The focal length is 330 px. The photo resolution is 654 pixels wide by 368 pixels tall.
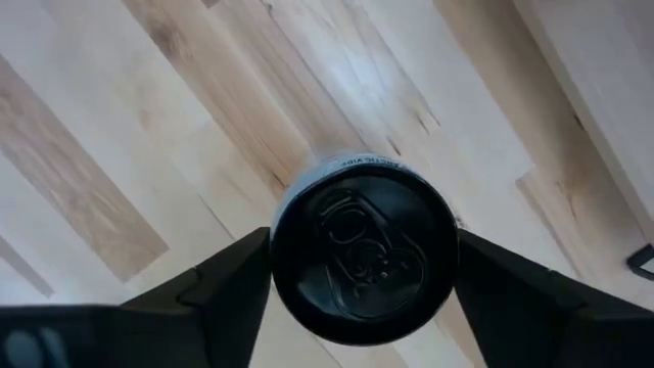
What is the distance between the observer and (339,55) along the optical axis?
0.234 meters

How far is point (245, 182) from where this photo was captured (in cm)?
24.5

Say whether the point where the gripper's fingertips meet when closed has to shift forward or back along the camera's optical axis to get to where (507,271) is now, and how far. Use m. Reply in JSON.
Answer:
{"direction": "back", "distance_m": 0.035}

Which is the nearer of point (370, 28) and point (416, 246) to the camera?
point (416, 246)

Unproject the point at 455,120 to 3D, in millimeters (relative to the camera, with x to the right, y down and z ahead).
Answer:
(93, -49, 246)

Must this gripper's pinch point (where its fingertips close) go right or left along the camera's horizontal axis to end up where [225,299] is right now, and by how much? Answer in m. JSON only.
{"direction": "left", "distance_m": 0.032}

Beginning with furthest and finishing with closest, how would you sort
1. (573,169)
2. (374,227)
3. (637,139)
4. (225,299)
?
(573,169)
(637,139)
(374,227)
(225,299)

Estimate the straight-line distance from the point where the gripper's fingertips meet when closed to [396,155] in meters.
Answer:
0.150

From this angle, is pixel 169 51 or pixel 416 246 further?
pixel 169 51

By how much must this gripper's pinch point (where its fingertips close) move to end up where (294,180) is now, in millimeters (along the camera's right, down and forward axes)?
(-37, -22, 137)

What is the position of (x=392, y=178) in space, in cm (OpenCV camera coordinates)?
(1.8, -0.2, 9.5)

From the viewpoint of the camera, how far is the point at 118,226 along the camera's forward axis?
24.4 cm

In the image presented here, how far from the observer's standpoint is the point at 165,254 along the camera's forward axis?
0.820 feet

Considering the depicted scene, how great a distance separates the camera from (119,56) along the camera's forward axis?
22.5 centimetres

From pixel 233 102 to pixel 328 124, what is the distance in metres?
0.069

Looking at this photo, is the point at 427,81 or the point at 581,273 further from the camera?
the point at 581,273

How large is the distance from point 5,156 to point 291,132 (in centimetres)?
20.2

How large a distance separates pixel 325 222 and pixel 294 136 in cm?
15.5

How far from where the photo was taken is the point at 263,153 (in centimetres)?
24.2

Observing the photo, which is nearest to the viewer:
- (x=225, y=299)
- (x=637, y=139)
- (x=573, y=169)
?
(x=225, y=299)

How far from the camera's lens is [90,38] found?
222 millimetres

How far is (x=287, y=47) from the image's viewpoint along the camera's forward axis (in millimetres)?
231

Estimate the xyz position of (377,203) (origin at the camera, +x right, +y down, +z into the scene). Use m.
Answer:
(0.013, 0.005, 0.095)

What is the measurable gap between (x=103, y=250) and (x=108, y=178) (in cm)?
5.6

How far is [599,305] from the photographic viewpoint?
6.0 cm

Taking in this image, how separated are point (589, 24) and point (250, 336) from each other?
0.808 feet

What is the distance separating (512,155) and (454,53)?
0.294 feet
